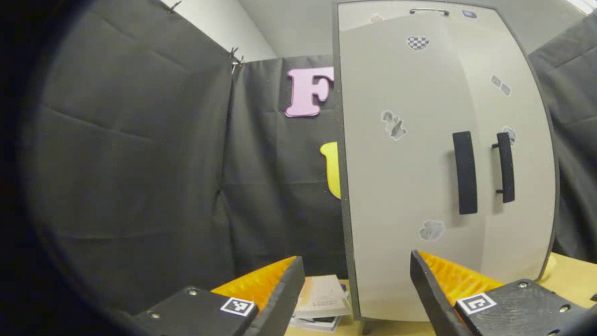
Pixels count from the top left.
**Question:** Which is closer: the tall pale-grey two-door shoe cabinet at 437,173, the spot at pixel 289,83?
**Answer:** The tall pale-grey two-door shoe cabinet at 437,173.

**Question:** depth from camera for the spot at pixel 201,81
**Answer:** 1012 millimetres.

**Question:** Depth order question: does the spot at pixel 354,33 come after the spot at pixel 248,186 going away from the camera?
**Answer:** No.

